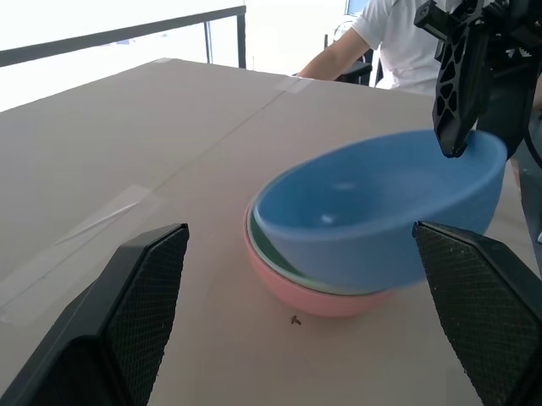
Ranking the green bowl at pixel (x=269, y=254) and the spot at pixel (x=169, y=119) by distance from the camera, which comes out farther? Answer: the spot at pixel (x=169, y=119)
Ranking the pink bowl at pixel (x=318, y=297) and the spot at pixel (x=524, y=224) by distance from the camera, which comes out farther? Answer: the spot at pixel (x=524, y=224)
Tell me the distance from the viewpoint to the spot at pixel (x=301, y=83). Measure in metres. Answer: 0.772 m
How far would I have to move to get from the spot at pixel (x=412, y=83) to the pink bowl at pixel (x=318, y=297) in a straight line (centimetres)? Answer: 88.1 cm
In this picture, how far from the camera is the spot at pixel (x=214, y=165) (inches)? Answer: 17.7 in
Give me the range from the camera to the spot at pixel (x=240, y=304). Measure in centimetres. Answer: 27.2 cm
